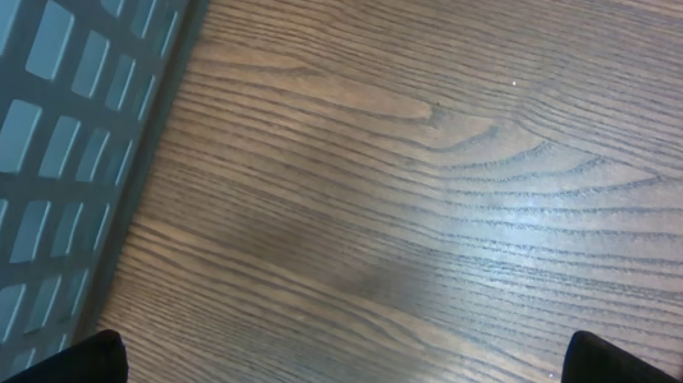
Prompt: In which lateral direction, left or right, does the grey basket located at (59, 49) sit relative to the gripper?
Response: left

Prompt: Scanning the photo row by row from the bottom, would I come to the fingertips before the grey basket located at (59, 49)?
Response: yes

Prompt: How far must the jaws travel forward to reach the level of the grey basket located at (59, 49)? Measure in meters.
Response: approx. 0.090 m

